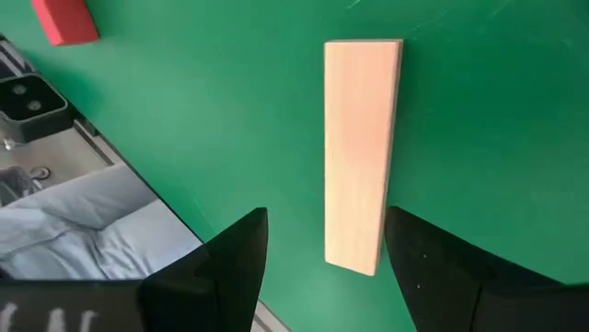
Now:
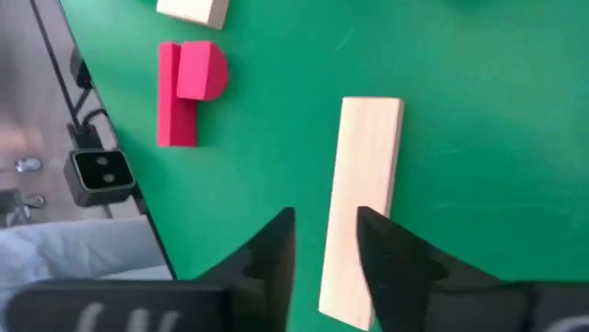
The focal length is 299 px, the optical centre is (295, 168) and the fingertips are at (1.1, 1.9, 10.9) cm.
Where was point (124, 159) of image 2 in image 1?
[45, 82]
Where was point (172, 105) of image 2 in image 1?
out of view
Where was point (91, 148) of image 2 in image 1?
[3, 78]
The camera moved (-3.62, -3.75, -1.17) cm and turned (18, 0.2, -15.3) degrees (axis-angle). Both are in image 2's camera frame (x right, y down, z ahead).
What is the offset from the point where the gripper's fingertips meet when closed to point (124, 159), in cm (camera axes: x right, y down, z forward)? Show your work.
Same point in image 1: (45, 82)
Lens distortion: small
Without the rotation = (45, 82) rotated by (-18, -0.2, 15.3) degrees = (78, 119)
Disparity in x = 78 - 124 = -46 px
Pixels from centre = 78 - 295 = -217 px
Depth = (focal length · move right - pixels from centre · move ahead) / disparity = (299 · (-3.62) - (-217) · (-1.17)) / (-46) = (-1082.38 - 253.89) / (-46) = -1336.27 / (-46) = 29.0 cm
Right of the camera ≈ -16.8 cm
Down from the camera ≈ -0.9 cm
Offset = (right, down, depth) - fingertips = (-16.8, -0.9, 29.0) - (1.1, 1.9, 10.9) = (-17.9, -2.8, 18.1) cm
Between the fingers? no
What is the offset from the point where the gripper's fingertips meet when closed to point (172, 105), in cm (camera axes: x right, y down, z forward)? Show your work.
Same point in image 1: out of view, so can't triangulate
Depth by eye ≈ 21.7 cm
Right of the camera = (x - centre x) · depth / focal length = (172 - 295) · 21.7 / 299 = -8.9 cm
Down from the camera = (y - centre y) · depth / focal length = (105 - 168) · 21.7 / 299 = -4.6 cm
Offset = (right, down, depth) - fingertips = (-8.9, -4.6, 21.7) - (1.1, 1.9, 10.9) = (-10.0, -6.5, 10.8) cm
Between the fingers? no
